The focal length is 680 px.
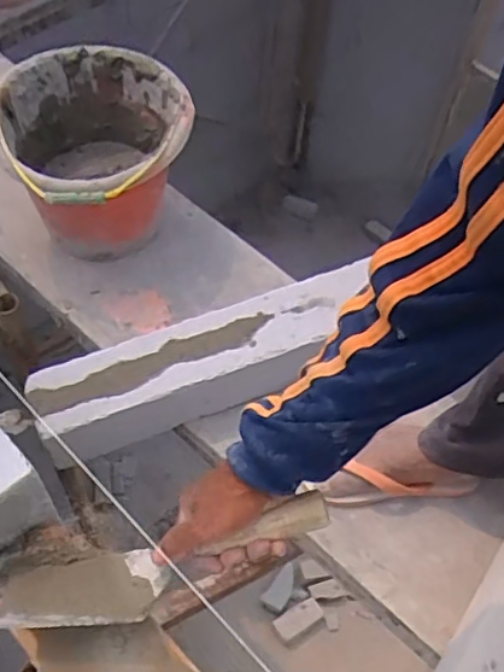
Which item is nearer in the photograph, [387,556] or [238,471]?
[238,471]

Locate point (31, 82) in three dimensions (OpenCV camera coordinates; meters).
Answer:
(-0.331, -0.370, 1.071)

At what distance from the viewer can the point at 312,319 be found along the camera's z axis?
0.93 meters

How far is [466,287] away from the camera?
0.40m

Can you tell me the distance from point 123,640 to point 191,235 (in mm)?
741

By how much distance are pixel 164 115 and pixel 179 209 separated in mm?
187

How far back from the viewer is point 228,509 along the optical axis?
52.8cm

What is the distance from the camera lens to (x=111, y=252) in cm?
111.1

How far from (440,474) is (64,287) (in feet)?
2.05

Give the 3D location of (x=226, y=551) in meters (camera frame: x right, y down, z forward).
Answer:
(-0.022, 0.185, 0.559)

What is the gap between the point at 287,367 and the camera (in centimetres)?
92.2

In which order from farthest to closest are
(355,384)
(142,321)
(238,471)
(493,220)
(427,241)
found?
(142,321) > (238,471) > (355,384) > (427,241) > (493,220)

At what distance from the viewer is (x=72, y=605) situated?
0.56 meters

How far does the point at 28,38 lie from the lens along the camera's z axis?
5.441 feet

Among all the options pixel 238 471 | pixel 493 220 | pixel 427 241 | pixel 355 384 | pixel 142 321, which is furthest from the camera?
pixel 142 321

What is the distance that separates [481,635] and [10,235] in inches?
36.58

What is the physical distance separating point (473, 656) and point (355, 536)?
215 mm

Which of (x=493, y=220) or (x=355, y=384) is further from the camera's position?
(x=355, y=384)

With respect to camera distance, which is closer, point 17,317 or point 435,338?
point 435,338

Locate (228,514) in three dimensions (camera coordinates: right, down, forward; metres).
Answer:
(-0.019, 0.144, 0.528)

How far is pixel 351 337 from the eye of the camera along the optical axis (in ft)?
1.51

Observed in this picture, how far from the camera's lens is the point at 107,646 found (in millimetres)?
580

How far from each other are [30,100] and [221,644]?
89.88 inches
